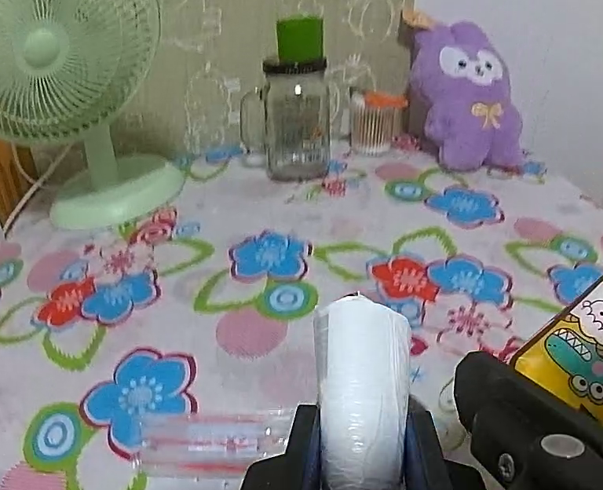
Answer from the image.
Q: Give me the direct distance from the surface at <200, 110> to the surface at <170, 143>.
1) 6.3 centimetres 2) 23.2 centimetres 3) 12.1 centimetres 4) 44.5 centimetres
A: 1
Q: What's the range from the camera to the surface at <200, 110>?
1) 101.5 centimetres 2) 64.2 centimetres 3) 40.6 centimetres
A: 2
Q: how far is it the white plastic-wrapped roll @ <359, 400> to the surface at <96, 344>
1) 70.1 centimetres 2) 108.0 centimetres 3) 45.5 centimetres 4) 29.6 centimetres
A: 4
